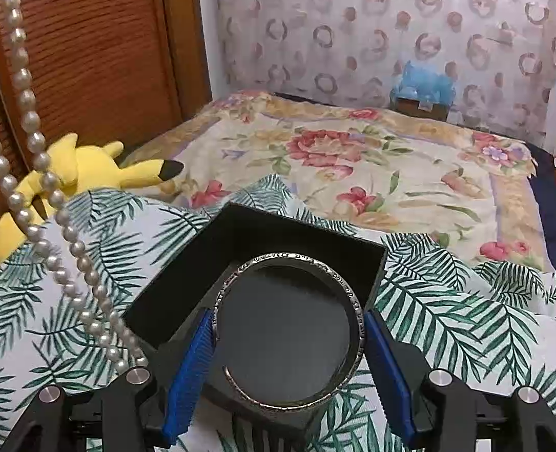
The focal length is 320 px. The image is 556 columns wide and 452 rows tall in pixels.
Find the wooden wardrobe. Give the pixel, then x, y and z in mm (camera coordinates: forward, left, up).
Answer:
(86, 19), at (730, 635, 683)

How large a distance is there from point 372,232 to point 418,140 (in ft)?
1.945

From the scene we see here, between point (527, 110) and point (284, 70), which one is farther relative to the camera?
point (284, 70)

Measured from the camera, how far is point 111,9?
80.2 cm

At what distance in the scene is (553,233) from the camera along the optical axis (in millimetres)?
638

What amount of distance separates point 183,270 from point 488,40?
1959mm

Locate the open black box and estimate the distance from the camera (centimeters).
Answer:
(260, 245), 24.6 centimeters

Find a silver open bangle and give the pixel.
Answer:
(355, 301)

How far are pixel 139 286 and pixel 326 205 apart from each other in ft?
1.904

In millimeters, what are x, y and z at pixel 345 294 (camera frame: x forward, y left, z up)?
(113, -25, -25)

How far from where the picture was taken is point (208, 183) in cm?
88.1

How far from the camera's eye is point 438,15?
1326mm

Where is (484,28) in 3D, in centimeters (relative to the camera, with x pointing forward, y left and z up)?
(123.3, -114.3, 112.8)

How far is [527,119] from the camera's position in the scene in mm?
1364

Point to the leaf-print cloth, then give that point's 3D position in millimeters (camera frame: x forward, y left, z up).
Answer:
(470, 332), at (197, -145, -79)

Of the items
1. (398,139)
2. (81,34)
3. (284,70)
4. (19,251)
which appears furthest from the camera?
(284,70)

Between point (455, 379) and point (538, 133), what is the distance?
209.8 cm

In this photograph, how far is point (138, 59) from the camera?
3.291 ft

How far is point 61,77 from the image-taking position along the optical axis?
736mm

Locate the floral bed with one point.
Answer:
(342, 158)

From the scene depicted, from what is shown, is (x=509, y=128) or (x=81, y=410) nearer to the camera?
(x=81, y=410)

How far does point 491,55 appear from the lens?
1300mm

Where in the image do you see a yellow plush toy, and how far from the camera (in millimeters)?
[86,168], 623 millimeters
